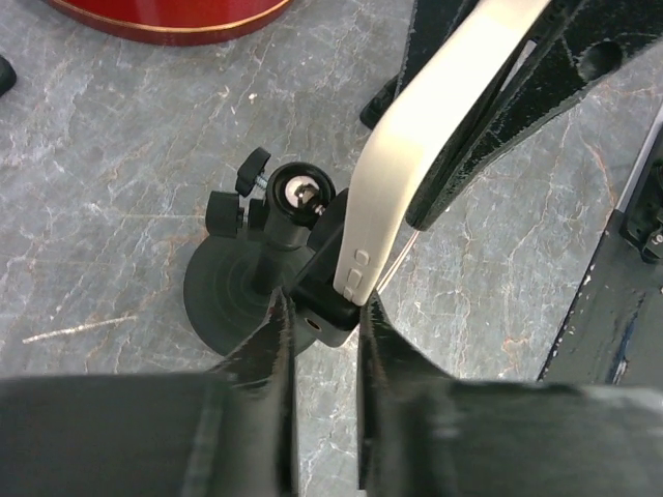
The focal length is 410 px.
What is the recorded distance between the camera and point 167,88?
34.4 cm

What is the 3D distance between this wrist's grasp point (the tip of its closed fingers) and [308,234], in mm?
29

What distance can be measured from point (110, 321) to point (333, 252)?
22.6 centimetres

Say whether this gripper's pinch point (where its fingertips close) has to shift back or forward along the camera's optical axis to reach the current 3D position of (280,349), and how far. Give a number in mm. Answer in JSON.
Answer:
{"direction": "back", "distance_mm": 58}

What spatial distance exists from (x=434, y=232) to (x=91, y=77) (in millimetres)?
318

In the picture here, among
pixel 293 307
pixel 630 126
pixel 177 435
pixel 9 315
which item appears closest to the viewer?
pixel 177 435

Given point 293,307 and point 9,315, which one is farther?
point 9,315

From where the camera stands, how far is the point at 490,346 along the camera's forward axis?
348 mm

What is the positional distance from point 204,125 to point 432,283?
0.236m

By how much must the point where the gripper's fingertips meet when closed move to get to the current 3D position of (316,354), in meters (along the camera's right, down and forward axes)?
(-0.014, 0.061, 0.160)

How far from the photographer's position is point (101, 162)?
312 millimetres

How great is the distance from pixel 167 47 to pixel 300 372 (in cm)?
36.7

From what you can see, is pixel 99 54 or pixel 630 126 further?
pixel 630 126

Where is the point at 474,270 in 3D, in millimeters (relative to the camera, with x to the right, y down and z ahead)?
(124, 19, 366)

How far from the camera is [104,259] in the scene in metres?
0.292

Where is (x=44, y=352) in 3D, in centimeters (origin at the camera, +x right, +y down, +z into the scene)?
(-19.5, 6.8, 26.6)

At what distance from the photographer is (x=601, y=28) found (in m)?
0.087

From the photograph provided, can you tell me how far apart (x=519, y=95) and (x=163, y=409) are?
0.110 metres

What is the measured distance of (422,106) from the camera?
72 mm

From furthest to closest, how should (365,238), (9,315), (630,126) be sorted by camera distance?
(630,126) > (9,315) > (365,238)

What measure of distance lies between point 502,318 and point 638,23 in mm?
308

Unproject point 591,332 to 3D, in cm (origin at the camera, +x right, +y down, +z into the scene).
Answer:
(23.7, 7.7, 37.6)

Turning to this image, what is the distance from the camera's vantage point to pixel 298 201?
0.153 meters

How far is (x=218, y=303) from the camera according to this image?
0.291 meters

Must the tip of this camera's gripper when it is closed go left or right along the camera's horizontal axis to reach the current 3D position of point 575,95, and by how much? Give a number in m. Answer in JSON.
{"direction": "right", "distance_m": 0.061}

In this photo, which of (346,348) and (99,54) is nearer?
(346,348)

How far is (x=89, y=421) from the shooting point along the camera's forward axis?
0.106 ft
